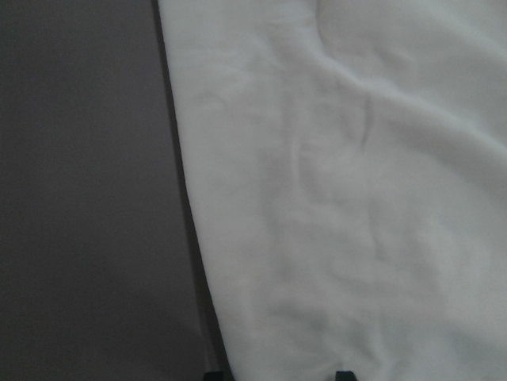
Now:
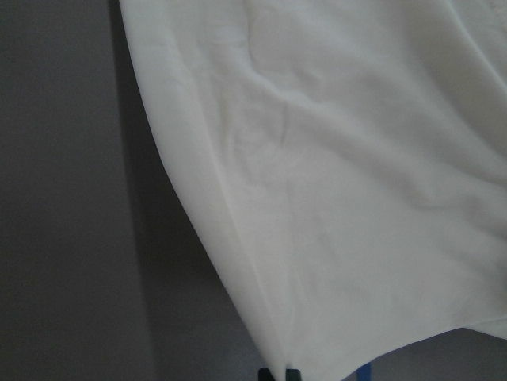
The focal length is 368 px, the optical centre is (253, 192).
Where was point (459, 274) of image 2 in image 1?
out of view
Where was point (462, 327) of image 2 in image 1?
out of view
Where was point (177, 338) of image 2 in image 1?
out of view
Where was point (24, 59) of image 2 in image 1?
[63, 98]
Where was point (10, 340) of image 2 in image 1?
out of view
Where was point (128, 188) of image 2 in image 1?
[184, 243]
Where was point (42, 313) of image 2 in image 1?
out of view
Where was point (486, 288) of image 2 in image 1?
out of view
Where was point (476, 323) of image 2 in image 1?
out of view
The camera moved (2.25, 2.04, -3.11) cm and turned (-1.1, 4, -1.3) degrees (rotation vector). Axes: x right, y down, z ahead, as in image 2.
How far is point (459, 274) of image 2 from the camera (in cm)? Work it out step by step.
Match in image 1: out of view, so can't triangulate
Estimated depth: about 23.5 cm
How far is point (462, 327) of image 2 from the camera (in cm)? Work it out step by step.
Match in image 1: out of view, so can't triangulate
Estimated depth: about 23.3 cm
